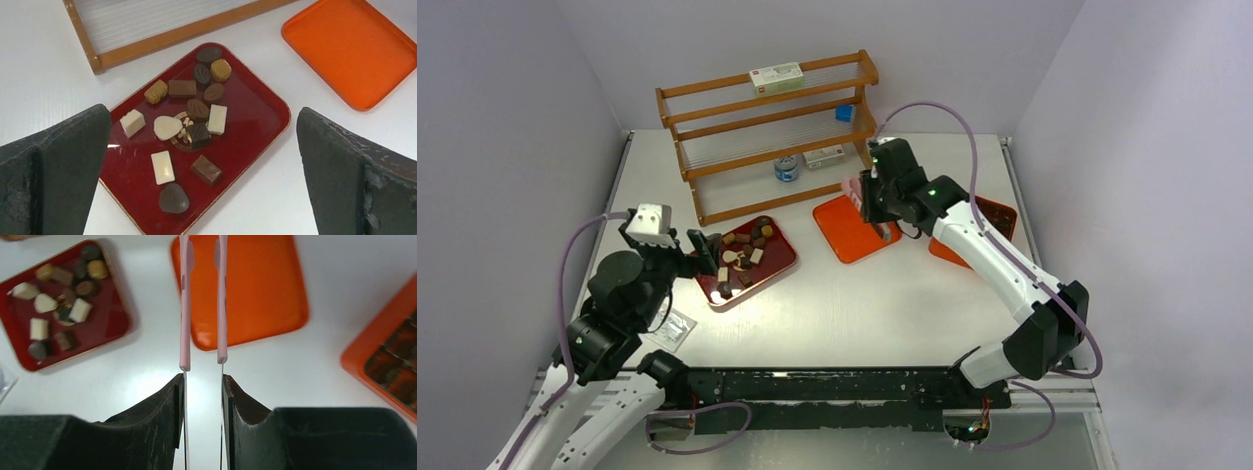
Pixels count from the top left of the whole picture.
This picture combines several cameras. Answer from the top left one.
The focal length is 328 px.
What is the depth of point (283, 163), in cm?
42.2
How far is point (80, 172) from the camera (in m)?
0.116
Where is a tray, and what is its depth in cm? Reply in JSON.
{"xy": [251, 117], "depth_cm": 44.3}
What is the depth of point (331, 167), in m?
0.105
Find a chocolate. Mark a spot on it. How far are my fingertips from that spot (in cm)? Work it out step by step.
Where the fingertips would meet: pixel (202, 111), depth ≈ 14.9 cm
Chocolate: pixel (182, 88), depth ≈ 43.4 cm
Forward = object depth − fingertip depth = 43.4 − 14.9 = 28.5 cm
Right of the fingertips ≈ -3.8 cm
Down from the fingertips ≈ 0.2 cm
Total distance = √(forward² + right² + down²) = √(28.5² + (-3.8)² + 0.2²) = 28.8 cm
